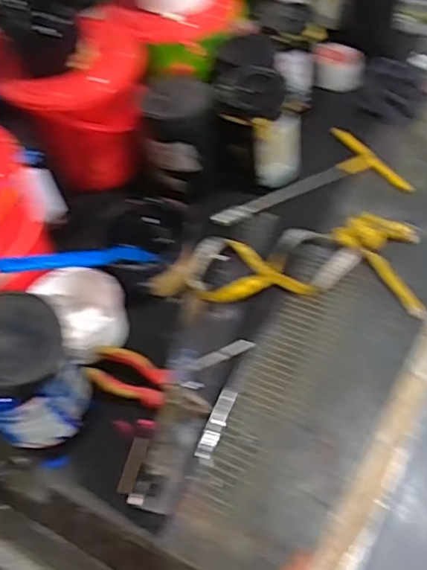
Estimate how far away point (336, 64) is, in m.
0.993
